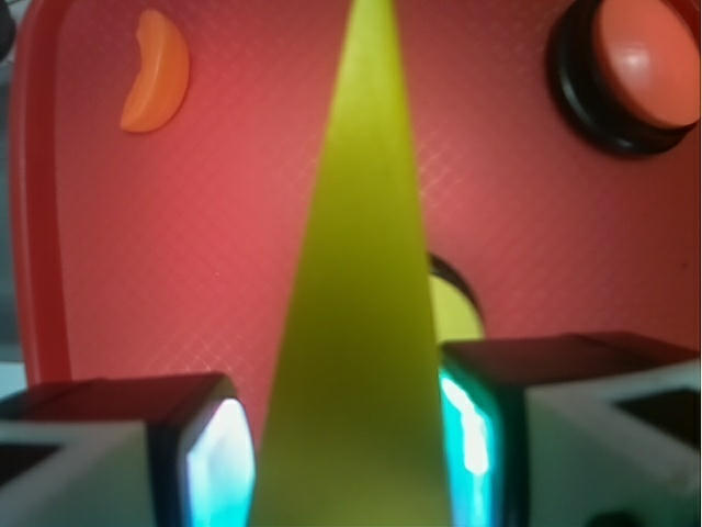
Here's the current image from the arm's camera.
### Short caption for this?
Gripper holding a yellow-green tapered object

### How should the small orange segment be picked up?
Grip it gently across its narrow middle so it doesn't slip or get squashed.

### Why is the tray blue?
It isn't; the tray is red.

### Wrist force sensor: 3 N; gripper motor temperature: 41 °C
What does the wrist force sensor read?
The wrist force sensor reads 3 N.

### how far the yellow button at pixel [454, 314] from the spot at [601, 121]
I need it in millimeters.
118mm

